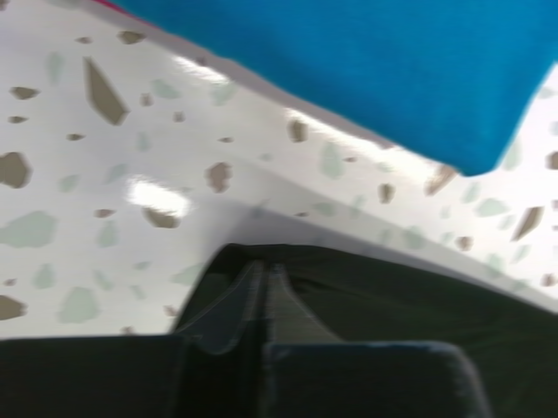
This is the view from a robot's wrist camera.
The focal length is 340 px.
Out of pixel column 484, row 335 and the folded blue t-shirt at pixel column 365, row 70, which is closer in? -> The folded blue t-shirt at pixel column 365, row 70
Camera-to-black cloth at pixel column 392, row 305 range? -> 215 mm
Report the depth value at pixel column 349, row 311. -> 209 mm
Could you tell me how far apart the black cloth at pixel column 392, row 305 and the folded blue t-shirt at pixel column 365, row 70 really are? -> 153 mm
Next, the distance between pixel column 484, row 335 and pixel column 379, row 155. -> 151 mm
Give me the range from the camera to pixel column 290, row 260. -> 201 mm
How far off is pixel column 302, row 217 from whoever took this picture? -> 201 mm
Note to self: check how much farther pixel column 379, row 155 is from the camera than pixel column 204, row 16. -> 89 mm
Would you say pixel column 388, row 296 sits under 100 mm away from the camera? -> No
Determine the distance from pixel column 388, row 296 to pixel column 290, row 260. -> 66 mm
